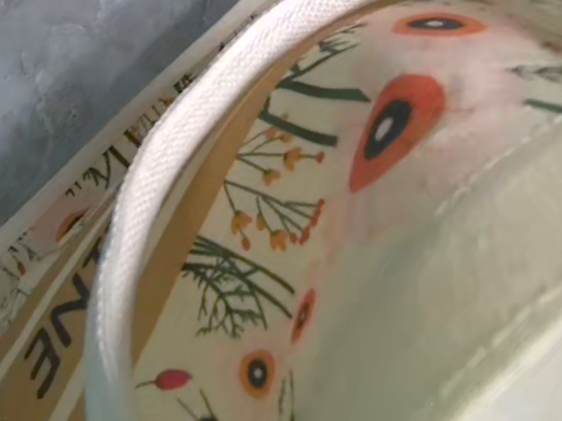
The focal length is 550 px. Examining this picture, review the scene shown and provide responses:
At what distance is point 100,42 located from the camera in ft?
1.540

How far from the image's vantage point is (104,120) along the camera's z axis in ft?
1.463

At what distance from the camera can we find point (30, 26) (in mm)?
476

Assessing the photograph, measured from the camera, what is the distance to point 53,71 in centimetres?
46.2

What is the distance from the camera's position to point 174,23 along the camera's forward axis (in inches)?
18.68

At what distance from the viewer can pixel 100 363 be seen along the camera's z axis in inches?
5.08
